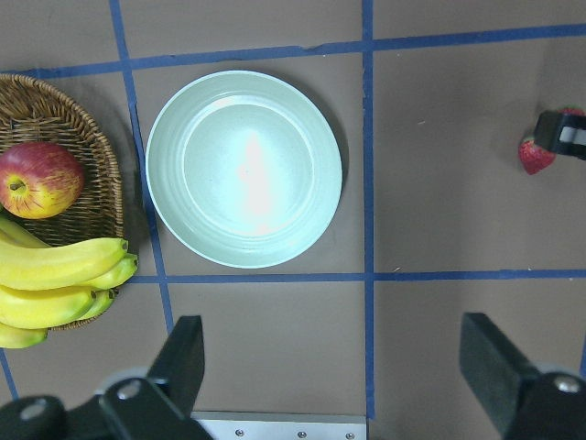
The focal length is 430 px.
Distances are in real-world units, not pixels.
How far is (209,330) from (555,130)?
16.27 inches

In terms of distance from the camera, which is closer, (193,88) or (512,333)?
(193,88)

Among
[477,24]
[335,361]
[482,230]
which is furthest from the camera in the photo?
[335,361]

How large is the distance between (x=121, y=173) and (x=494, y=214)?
0.394 meters

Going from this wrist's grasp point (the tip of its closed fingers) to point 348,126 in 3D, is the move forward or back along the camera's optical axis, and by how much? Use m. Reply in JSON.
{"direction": "forward", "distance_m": 0.263}

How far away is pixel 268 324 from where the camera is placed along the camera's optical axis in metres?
0.503

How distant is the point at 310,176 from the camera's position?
0.430 meters

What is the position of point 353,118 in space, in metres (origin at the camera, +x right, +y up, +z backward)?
(0.053, 0.098, -0.420)

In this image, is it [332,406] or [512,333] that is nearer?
[512,333]

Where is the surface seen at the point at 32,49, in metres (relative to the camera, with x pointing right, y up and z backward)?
(-0.271, 0.171, -0.431)

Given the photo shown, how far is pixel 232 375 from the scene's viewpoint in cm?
53.2

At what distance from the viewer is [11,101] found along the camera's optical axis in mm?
431

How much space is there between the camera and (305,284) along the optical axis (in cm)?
48.2

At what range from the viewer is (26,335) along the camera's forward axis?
1.501ft

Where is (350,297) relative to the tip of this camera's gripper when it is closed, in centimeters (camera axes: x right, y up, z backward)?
(4.5, -5.0, -32.2)

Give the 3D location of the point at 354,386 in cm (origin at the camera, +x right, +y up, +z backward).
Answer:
(6.6, -20.3, -51.8)

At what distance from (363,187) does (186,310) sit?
254mm

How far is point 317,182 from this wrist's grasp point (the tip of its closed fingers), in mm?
281

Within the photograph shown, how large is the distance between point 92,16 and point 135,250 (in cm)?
24.6

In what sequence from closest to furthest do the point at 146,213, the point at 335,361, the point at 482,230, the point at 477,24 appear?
the point at 477,24, the point at 482,230, the point at 146,213, the point at 335,361

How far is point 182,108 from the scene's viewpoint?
1.360 ft

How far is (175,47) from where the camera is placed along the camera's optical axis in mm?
416

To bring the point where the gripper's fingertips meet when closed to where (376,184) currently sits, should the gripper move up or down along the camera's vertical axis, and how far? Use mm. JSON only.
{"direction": "up", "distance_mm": 73}

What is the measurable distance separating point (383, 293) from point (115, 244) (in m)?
0.280

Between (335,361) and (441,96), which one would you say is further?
(335,361)

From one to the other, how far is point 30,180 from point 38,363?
29.4 centimetres

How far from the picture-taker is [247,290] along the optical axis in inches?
19.35
